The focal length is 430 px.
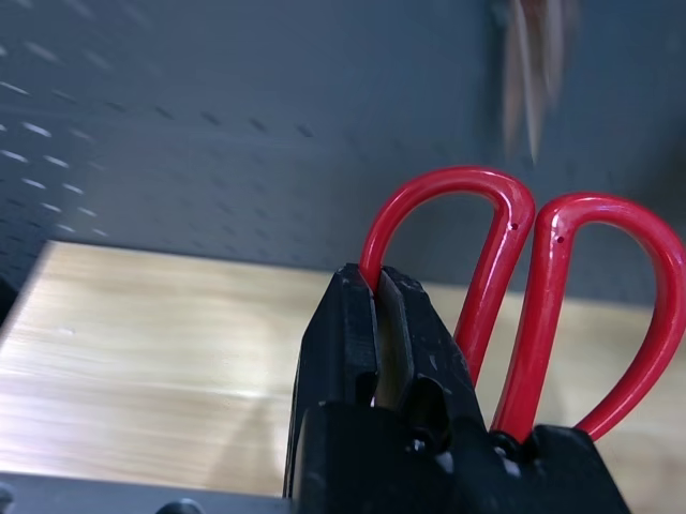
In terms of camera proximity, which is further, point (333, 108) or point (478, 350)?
point (333, 108)

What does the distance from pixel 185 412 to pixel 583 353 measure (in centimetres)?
27.5

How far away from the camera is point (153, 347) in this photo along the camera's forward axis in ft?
0.987

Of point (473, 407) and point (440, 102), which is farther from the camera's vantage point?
point (440, 102)

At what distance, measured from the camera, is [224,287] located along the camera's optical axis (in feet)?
1.063

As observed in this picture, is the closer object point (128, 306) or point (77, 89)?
point (77, 89)

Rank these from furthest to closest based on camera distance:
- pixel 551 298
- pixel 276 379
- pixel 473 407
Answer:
pixel 276 379, pixel 551 298, pixel 473 407

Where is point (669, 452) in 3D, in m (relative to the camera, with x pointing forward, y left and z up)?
(0.261, -0.205, -0.118)

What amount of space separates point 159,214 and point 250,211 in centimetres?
5.7

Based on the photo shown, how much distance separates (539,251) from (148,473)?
0.258 m

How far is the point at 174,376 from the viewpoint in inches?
11.38

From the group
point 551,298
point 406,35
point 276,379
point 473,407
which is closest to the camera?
point 473,407

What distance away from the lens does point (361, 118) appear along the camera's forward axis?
199mm

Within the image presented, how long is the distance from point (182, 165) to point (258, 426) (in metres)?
0.166

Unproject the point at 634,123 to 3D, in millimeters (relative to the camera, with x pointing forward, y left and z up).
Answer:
(199, -141, 66)

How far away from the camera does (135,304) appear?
1.046 feet

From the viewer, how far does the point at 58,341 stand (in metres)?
0.304

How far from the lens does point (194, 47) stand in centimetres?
17.1

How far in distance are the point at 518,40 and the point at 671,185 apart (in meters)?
0.140

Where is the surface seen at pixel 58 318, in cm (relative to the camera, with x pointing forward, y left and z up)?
(31.4, 20.8, -4.3)

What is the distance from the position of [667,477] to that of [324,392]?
0.950 feet

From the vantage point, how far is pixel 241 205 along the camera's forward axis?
25.2cm

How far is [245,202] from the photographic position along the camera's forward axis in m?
0.250
